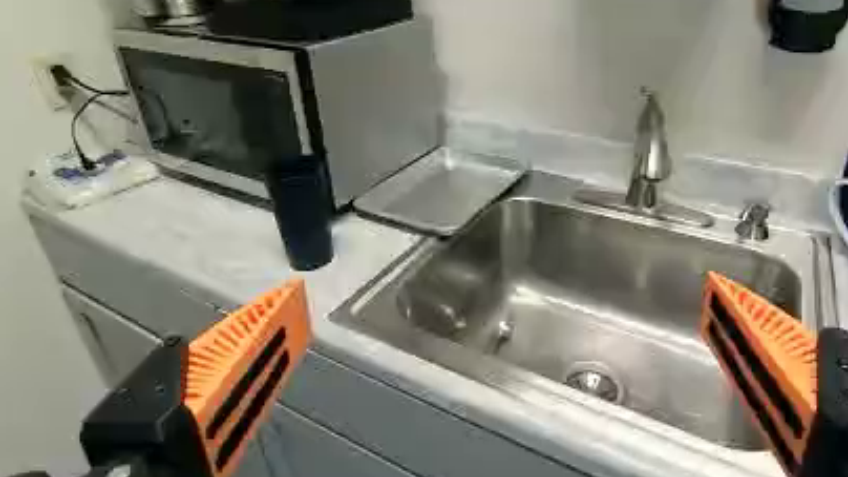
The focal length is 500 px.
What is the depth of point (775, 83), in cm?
86.7
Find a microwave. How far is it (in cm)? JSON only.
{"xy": [227, 106], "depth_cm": 88.4}
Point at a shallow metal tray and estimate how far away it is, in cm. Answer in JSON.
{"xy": [443, 190], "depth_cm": 103.9}
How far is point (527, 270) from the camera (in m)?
1.040
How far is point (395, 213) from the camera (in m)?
0.945
